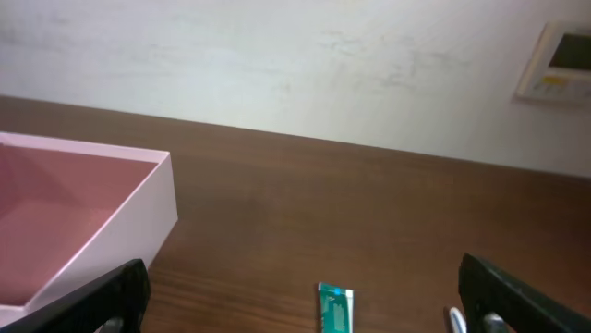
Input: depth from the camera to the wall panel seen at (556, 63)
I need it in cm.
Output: 50.7cm
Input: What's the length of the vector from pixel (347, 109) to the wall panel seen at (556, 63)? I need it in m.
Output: 0.358m
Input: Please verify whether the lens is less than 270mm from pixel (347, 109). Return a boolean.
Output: False
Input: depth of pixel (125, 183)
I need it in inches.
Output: 13.5in
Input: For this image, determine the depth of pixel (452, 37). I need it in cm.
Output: 51.6cm
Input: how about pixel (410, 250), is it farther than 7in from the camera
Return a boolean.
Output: True
